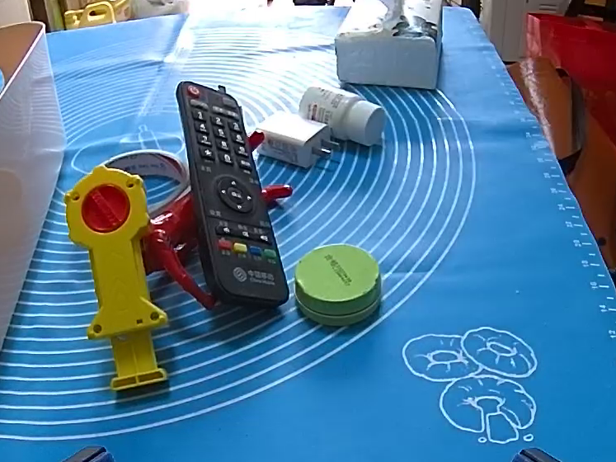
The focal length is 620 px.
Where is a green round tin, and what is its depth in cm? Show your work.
Pixel: (338, 284)
Opposite edges: (294, 285), (381, 285)
Span in pixels = 381 - 294 = 87 px
Real span ≈ 4.6 cm
Distance from the camera = focal length · real span / span in pixels = 620 · 4.6 / 87 = 32.8 cm
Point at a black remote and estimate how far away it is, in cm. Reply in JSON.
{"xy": [230, 195], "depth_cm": 34.2}
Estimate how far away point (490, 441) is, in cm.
27.5
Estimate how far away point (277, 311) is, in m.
0.339
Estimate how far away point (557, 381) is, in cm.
29.7
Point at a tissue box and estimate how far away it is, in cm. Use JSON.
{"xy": [391, 50], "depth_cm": 49.5}
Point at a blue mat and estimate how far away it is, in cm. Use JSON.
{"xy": [326, 409], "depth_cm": 29.2}
